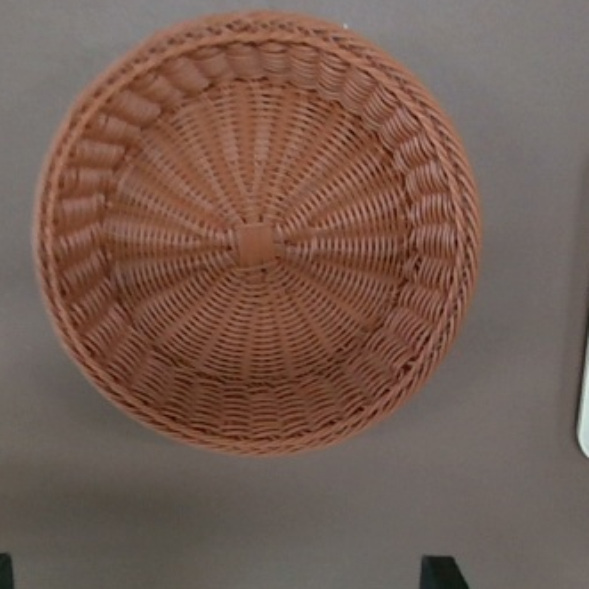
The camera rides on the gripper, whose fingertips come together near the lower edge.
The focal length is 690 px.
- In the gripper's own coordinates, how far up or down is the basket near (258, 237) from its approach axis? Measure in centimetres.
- 7.3 cm up
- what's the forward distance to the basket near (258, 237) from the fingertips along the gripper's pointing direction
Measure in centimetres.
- 34.7 cm
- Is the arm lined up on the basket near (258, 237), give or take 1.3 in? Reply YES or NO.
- NO
